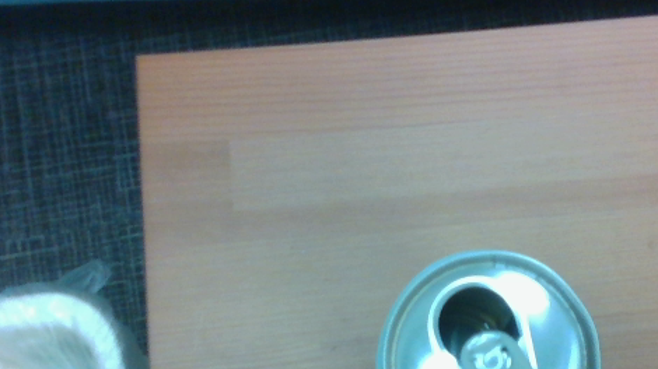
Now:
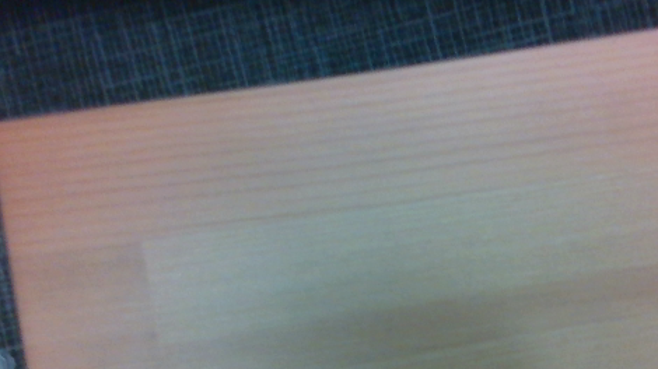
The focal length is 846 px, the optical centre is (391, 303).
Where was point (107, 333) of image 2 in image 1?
[197, 198]
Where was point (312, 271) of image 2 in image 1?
[340, 167]
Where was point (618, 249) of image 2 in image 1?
[557, 167]
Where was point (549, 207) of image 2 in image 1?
[510, 134]
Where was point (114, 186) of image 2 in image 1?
[210, 99]
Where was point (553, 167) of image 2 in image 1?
[514, 107]
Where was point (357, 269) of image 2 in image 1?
[372, 168]
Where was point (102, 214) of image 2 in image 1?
[201, 118]
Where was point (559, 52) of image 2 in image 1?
[522, 28]
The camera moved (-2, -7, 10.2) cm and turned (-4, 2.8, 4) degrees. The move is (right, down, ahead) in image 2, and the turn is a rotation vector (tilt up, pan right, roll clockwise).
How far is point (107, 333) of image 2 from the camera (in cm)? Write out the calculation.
Match in image 1: (197, 198)
Lens distortion: small
With the camera's turn undone = (197, 198) rotated by (4, -2.8, -4) degrees = (141, 151)
Shift in y = 151 − 333 = -182 px
Pixels from centre = 151 − 303 = -152 px
Depth = (focal length × move down − pixels from centre × move ahead) / shift = (846 × (-7) − (-152) × 10.2) / (-182) = (-5922 − (-1550.4)) / (-182) = -4371.6 / (-182) = 24.0 cm
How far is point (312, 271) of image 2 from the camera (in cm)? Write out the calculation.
Match in image 1: (340, 167)
Lens distortion: small
With the camera's turn undone = (340, 167) rotated by (4, -2.8, -4) degrees = (286, 110)
Shift in y = 110 − 271 = -161 px
Pixels from centre = 110 − 303 = -193 px
Depth = (focal length × move down − pixels from centre × move ahead) / shift = (846 × (-7) − (-193) × 10.2) / (-161) = (-5922 − (-1968.6)) / (-161) = -3953.4 / (-161) = 24.6 cm
